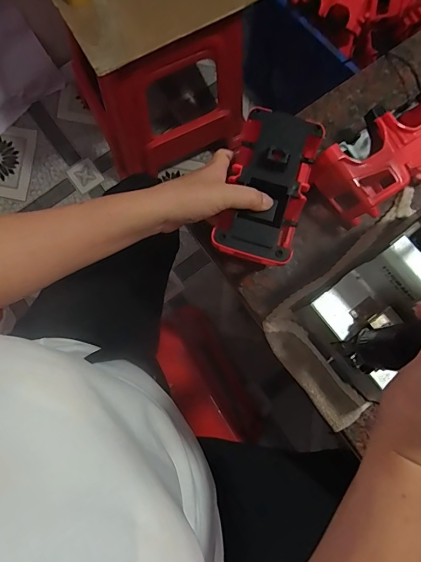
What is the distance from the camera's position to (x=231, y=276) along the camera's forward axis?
0.452 metres

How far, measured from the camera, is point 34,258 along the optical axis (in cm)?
33.3

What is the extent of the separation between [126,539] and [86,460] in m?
0.040

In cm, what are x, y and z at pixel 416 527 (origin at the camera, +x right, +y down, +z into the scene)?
(12.3, 14.7, 23.0)

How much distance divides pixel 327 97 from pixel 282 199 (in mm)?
208

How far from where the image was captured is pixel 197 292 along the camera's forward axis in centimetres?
112.3

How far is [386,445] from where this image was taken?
9.09 inches

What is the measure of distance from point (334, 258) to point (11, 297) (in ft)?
1.120

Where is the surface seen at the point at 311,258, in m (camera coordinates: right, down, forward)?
(0.118, -0.026, 0.453)

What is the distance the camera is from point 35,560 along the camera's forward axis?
0.151 metres

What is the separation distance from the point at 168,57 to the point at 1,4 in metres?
0.510

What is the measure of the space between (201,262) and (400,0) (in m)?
0.749

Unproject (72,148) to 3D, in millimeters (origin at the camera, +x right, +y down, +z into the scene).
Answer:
(-430, -412, 1198)

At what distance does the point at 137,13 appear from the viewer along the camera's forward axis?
65.0 centimetres

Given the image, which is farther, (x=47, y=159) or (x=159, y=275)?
(x=47, y=159)

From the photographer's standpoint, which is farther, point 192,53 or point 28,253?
point 192,53

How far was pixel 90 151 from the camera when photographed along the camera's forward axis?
3.912ft

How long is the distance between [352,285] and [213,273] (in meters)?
0.773

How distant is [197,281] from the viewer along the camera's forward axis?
1126mm

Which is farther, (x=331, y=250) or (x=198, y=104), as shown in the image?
(x=198, y=104)

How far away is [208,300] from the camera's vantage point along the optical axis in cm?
111.6

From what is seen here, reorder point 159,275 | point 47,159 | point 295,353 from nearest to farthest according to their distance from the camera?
point 295,353
point 159,275
point 47,159

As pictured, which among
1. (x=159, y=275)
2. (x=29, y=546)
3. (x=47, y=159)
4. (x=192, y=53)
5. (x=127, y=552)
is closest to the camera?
(x=29, y=546)
